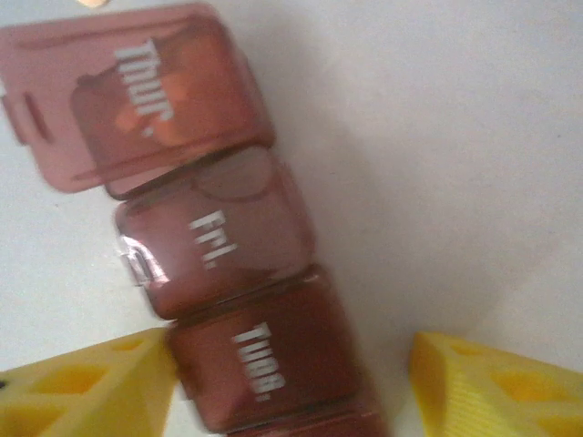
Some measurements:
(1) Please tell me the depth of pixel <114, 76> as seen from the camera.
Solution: About 64 millimeters from the camera.
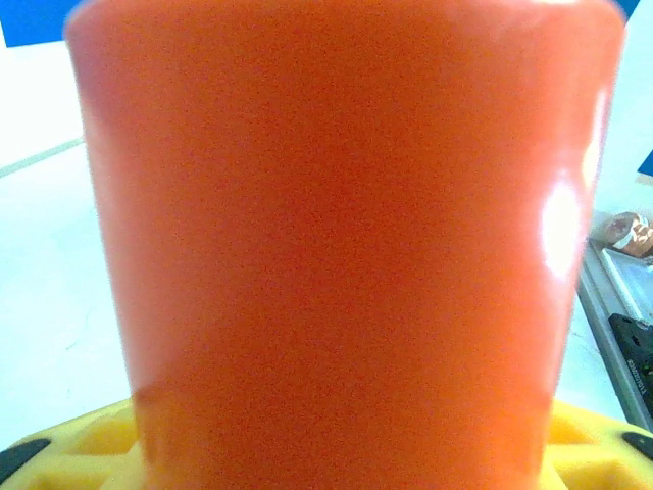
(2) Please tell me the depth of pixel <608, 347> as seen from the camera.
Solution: About 449 millimeters from the camera.
